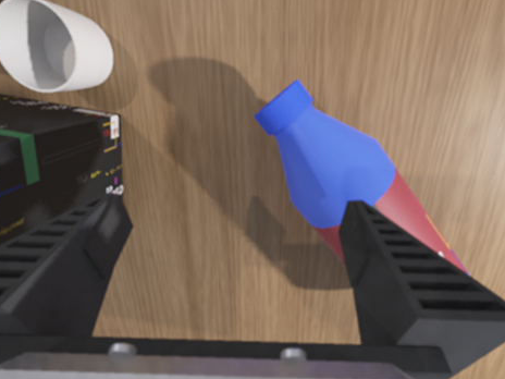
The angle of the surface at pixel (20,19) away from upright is 1°.
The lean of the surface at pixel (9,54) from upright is 0°.
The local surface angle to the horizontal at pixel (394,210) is 29°.
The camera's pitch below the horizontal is 68°.
